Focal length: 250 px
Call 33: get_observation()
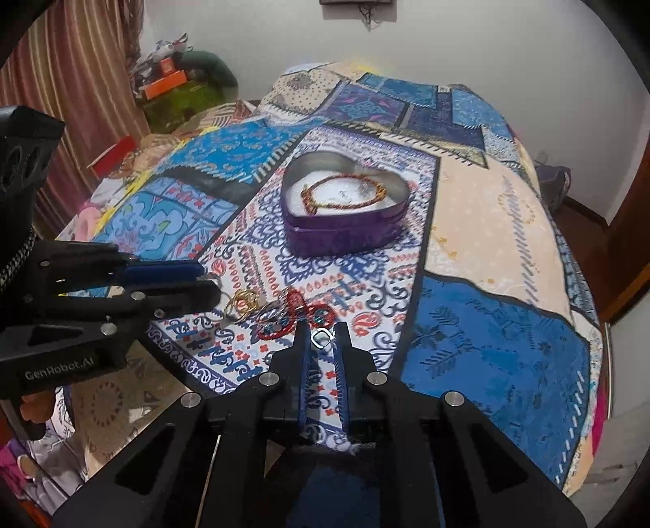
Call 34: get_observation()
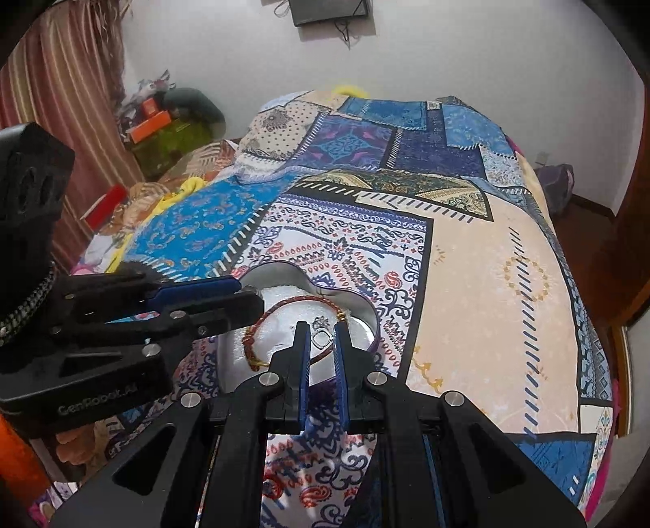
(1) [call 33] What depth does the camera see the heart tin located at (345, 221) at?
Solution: 15.2 cm
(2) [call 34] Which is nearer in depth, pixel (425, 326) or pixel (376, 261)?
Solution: pixel (425, 326)
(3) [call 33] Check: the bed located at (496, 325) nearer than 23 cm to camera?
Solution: yes
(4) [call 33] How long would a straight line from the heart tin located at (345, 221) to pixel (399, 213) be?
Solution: 4.3 cm
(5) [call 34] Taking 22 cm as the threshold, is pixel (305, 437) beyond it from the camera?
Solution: no
